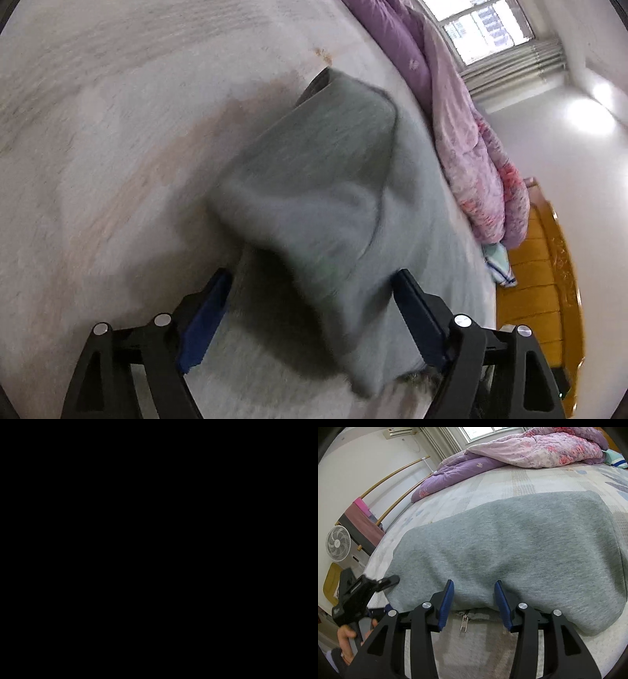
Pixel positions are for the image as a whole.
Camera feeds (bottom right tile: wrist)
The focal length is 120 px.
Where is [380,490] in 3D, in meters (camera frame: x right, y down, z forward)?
(-1.482, -1.007, 1.270)

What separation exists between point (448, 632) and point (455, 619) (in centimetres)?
2.7

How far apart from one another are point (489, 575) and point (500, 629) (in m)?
0.085

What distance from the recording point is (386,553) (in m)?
0.467

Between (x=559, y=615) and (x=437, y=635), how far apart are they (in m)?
0.193

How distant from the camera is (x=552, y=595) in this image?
0.083 m

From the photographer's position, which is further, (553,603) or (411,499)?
(411,499)

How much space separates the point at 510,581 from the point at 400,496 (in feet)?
7.539

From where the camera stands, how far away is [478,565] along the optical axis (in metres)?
0.134

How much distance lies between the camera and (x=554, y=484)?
10.87 inches

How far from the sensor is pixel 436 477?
2.483 feet

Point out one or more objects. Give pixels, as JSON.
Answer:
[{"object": "white fan", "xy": [337, 543]}, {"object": "bed", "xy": [521, 479]}, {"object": "grey garment", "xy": [521, 551]}]

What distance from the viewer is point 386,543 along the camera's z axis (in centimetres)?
56.0

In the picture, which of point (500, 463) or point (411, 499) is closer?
point (500, 463)

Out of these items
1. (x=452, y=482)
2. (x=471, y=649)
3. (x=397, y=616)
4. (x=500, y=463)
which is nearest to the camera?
(x=397, y=616)

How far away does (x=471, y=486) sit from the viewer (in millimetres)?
512

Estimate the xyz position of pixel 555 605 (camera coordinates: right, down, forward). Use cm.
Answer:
(7.0, 4.4, 7.7)

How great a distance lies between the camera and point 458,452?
2.110 metres
